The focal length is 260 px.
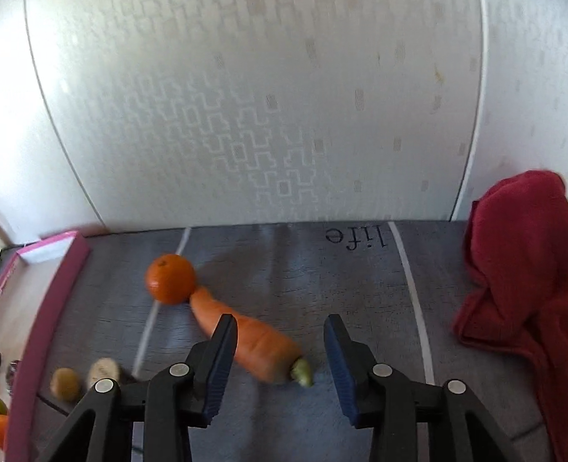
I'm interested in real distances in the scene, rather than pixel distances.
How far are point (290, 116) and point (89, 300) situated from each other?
24.5cm

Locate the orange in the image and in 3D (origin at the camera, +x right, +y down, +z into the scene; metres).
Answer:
(170, 278), at (-0.080, 0.033, 0.169)

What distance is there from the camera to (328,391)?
124mm

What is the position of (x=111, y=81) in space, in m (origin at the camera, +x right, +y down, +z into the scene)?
(-0.141, -0.128, 0.153)

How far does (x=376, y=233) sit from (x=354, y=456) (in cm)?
17.3

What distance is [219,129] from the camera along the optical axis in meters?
0.19

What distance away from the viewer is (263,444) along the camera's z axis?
0.10 metres

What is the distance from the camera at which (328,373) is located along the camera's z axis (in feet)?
0.43

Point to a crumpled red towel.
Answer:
(538, 294)

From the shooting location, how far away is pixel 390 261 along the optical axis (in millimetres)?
190

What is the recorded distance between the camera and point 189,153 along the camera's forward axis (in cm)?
20.0

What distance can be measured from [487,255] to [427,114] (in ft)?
0.37

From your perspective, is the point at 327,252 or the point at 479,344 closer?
the point at 479,344

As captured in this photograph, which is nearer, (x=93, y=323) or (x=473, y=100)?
(x=473, y=100)

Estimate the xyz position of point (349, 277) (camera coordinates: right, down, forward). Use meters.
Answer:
(0.049, 0.034, 0.184)

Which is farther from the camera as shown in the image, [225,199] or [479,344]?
[225,199]

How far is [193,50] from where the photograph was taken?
0.470 feet

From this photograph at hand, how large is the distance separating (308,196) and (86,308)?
0.24 meters

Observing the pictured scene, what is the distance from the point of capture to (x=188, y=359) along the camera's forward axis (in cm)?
8.1
